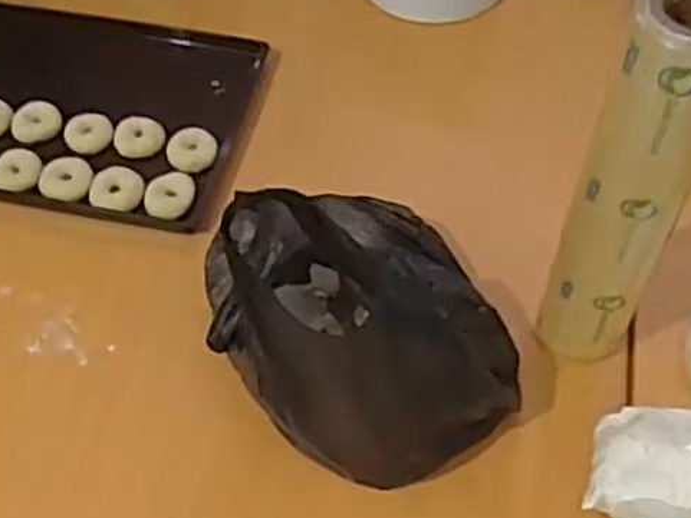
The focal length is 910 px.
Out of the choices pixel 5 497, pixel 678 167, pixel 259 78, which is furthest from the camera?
pixel 259 78

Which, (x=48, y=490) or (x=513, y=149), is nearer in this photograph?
(x=48, y=490)

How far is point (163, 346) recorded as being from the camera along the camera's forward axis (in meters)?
0.716

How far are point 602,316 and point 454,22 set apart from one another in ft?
1.340

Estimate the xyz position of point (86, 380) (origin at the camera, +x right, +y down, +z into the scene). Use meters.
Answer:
(-0.201, 0.095, 0.700)

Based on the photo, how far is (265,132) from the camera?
841 millimetres

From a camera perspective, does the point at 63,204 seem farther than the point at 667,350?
Yes

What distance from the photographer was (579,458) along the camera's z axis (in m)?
0.669

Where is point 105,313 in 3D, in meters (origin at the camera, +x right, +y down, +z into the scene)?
(-0.198, 0.045, 0.740)

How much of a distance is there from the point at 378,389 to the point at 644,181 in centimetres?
20.6

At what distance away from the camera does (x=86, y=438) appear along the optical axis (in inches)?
26.27

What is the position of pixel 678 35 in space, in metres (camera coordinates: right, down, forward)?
(0.170, -0.115, 0.473)

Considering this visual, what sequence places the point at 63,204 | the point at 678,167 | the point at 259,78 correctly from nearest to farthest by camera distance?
the point at 678,167 → the point at 63,204 → the point at 259,78

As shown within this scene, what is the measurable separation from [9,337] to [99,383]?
0.091 meters

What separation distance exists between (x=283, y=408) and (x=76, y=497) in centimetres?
17.6

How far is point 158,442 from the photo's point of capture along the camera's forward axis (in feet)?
2.182

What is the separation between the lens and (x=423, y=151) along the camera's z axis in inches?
33.19

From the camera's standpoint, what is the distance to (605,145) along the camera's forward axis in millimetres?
545

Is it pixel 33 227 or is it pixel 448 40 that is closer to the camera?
pixel 33 227

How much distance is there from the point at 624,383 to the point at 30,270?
1.607 feet

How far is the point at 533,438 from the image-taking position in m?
0.677

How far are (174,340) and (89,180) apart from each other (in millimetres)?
191

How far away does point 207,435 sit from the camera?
2.179ft
